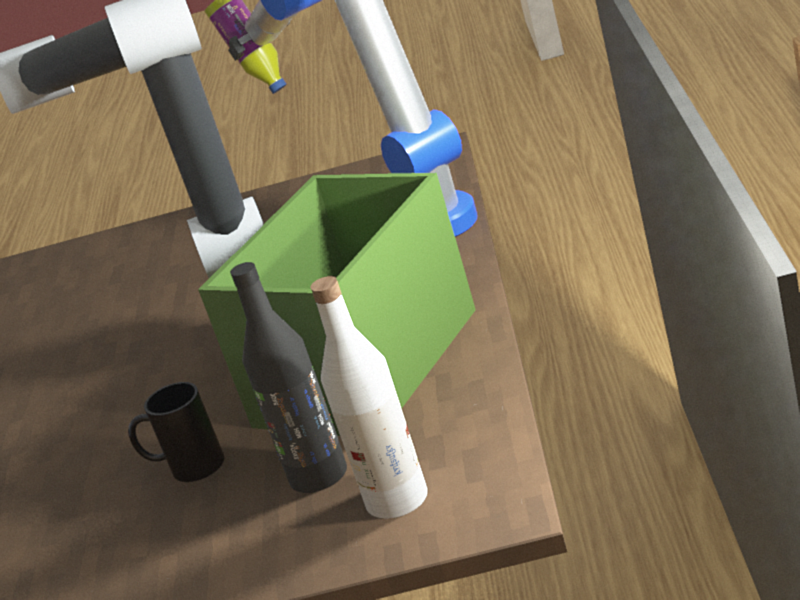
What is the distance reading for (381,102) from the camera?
223.8 cm

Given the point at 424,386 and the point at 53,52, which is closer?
the point at 424,386

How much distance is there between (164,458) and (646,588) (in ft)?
3.242

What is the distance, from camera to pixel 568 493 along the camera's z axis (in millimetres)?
2807

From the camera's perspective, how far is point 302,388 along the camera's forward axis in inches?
68.94

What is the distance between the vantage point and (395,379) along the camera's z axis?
1.908 m

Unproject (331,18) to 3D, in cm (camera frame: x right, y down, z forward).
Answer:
(-26.3, -108.2, 568.6)

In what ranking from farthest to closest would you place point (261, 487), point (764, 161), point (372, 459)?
point (764, 161), point (261, 487), point (372, 459)

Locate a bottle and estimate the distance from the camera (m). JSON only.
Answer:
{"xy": [287, 391], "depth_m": 1.743}

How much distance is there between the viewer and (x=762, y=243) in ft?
5.031

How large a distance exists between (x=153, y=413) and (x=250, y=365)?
0.197 metres

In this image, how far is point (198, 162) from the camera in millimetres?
2013

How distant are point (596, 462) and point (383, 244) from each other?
3.731ft

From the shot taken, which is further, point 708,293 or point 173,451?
point 708,293

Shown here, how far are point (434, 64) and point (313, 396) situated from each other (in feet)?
10.917

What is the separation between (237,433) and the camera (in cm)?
197.8

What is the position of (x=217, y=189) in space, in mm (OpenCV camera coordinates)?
(-252, -153, 2044)

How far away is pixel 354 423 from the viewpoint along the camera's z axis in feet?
5.459
